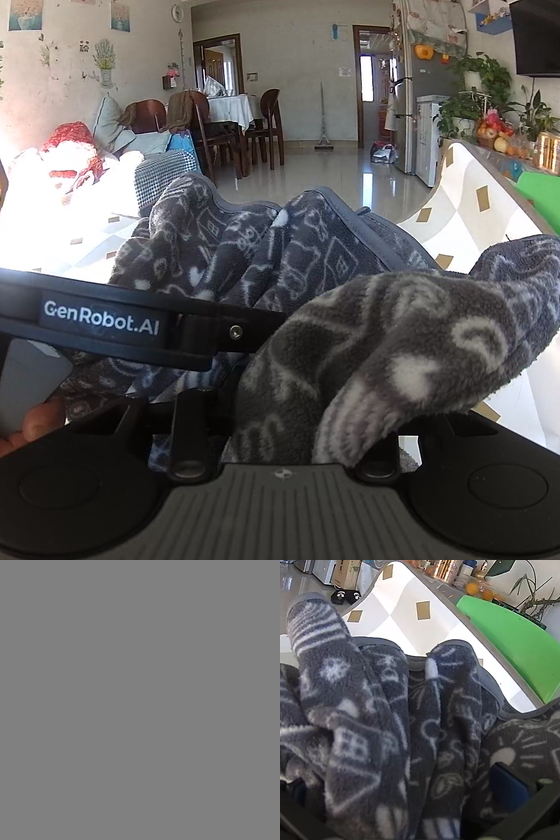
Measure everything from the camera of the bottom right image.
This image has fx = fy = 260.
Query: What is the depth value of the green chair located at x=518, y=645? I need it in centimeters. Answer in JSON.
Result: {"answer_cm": 50.0}
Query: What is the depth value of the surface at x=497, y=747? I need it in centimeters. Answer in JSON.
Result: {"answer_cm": 13.8}
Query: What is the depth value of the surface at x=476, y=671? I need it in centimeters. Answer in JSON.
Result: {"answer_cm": 15.8}
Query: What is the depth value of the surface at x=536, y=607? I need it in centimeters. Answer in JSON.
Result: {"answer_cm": 119.4}
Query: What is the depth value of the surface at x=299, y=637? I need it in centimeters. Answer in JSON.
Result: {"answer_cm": 9.9}
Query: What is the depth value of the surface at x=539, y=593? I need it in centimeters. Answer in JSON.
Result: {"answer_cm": 121.4}
